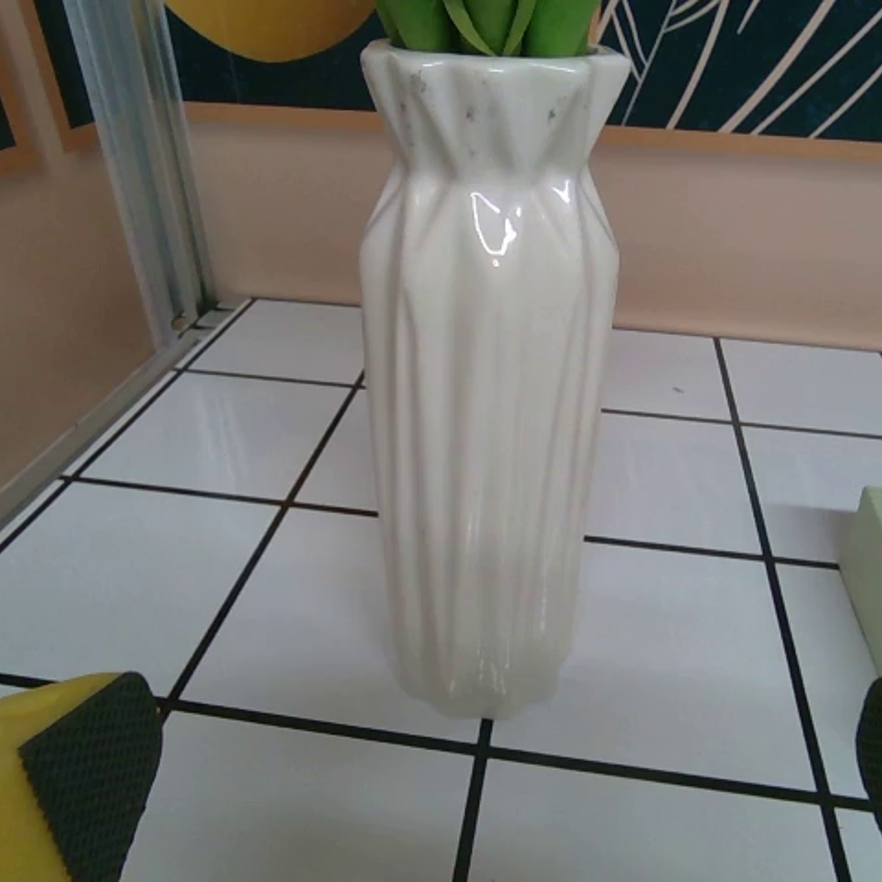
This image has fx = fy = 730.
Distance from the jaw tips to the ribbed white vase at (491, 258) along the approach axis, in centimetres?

Around 7.5 cm

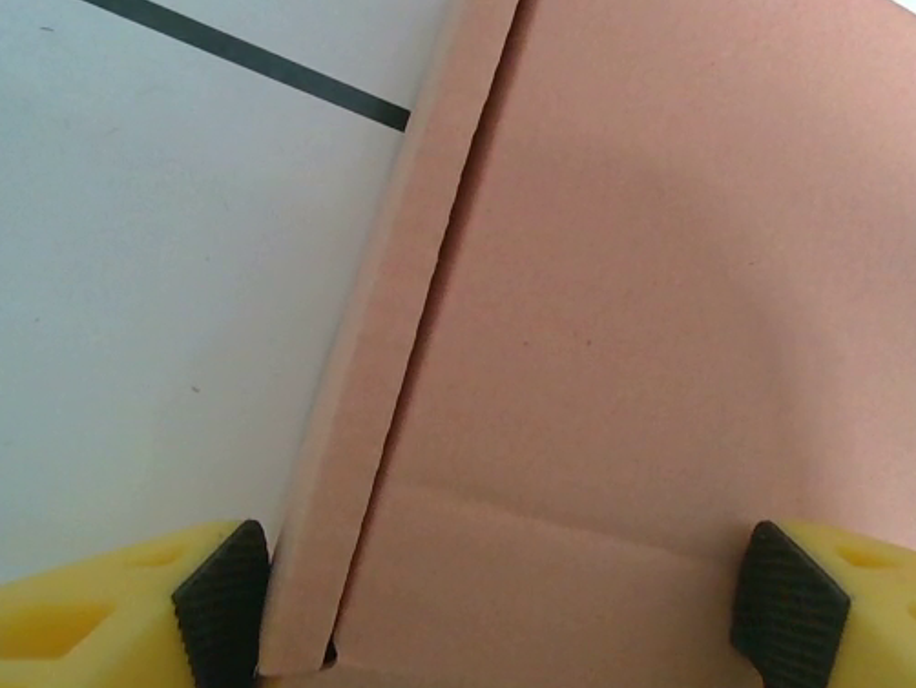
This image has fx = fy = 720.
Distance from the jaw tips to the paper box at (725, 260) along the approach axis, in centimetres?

Around 1.0 cm

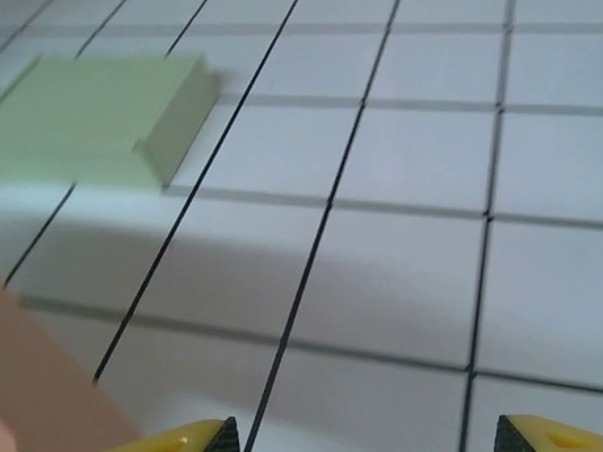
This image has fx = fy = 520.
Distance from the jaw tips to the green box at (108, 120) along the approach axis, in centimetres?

Around 29.3 cm

